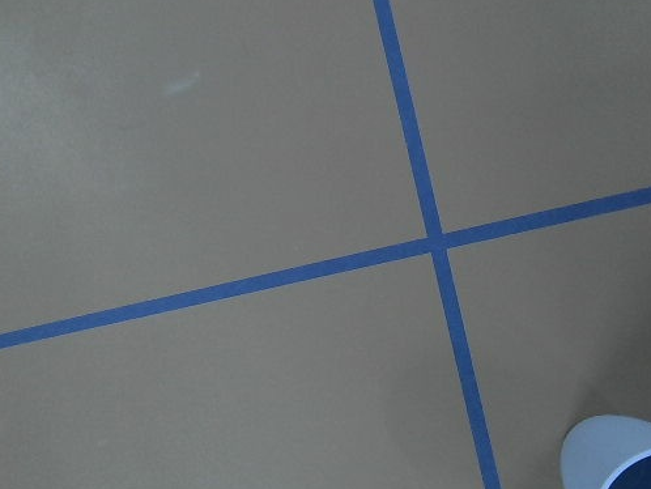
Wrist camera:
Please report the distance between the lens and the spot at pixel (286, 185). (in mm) 404 mm
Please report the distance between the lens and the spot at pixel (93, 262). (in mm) 418 mm
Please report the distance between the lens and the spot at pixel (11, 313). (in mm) 424 mm
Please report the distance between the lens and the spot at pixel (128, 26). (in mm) 420 mm
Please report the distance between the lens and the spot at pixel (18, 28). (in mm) 429 mm
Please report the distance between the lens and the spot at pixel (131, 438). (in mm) 411 mm
